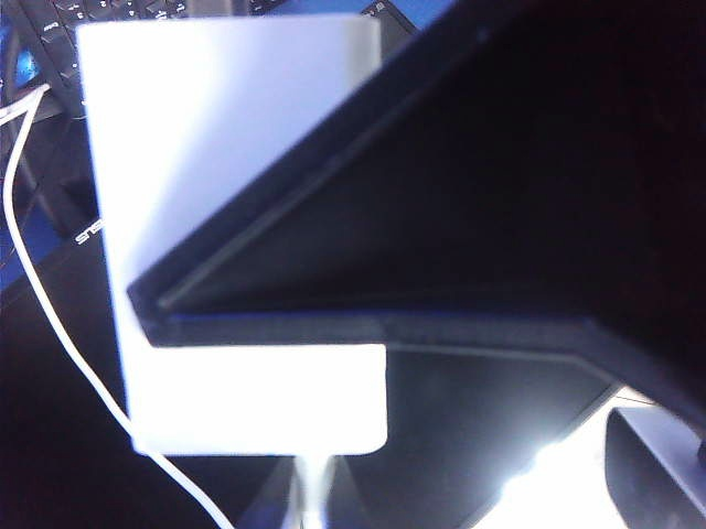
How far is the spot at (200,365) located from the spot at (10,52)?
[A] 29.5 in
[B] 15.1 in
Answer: B
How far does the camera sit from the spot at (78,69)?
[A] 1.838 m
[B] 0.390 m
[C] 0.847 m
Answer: B
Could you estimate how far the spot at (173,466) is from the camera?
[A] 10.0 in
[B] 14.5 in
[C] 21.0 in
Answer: B
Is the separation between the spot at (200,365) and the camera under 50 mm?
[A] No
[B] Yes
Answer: A
